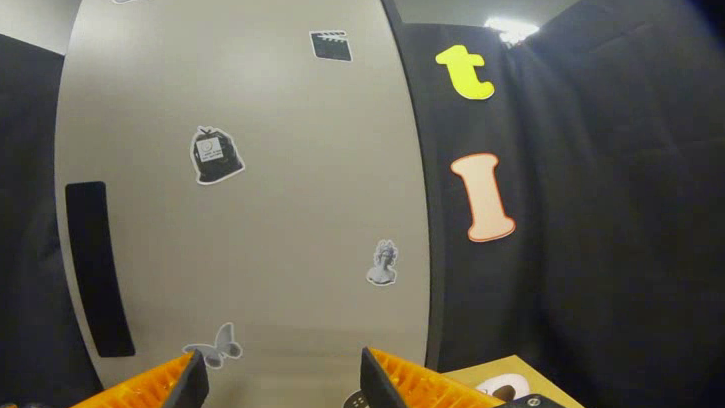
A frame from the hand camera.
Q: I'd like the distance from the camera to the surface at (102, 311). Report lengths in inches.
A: I'd say 6.4 in.
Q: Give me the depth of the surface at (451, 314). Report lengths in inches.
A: Its depth is about 34.7 in.
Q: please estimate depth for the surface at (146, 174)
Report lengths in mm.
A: Looks like 190 mm.
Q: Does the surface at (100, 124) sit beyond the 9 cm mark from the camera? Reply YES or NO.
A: YES
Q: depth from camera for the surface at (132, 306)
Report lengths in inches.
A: It's 7.0 in away.
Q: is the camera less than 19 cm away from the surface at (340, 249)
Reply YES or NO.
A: NO
